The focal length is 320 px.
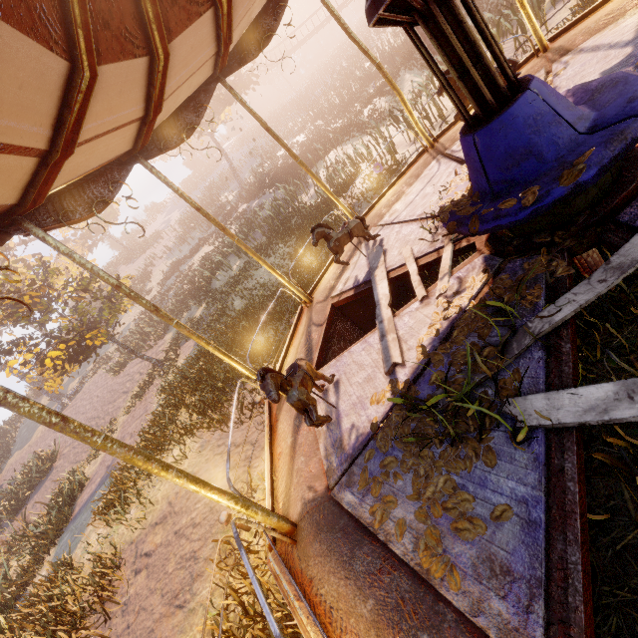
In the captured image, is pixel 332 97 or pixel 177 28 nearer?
pixel 177 28

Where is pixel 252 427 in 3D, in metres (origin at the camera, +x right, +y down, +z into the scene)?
(-1.37, 2.24, 6.61)

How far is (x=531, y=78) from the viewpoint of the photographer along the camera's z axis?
2.34m

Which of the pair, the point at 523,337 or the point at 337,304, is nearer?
the point at 523,337

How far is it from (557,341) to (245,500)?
2.52 meters

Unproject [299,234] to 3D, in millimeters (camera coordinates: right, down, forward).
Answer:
(-882, -3821, 14469)

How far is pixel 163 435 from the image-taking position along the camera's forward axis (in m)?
8.12

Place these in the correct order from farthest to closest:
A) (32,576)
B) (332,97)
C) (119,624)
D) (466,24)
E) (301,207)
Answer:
1. (332,97)
2. (301,207)
3. (32,576)
4. (119,624)
5. (466,24)

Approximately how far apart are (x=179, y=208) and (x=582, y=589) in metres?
57.3

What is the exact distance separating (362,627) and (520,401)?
1607mm

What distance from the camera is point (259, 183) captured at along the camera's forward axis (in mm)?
28797

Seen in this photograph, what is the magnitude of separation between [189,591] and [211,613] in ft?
1.69

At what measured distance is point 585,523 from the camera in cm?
154

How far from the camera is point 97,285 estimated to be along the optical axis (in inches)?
539

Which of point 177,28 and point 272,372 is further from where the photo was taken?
point 177,28

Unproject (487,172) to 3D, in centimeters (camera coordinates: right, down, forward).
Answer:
(139, -120, 262)

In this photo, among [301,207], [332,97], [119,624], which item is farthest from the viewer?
[332,97]

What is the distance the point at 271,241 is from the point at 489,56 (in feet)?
33.8

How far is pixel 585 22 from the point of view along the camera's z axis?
14.4ft

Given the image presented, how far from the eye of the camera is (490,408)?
214cm

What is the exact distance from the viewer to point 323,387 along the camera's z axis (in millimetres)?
3678

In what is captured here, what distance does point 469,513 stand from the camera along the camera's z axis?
1.84m

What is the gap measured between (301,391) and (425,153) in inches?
215
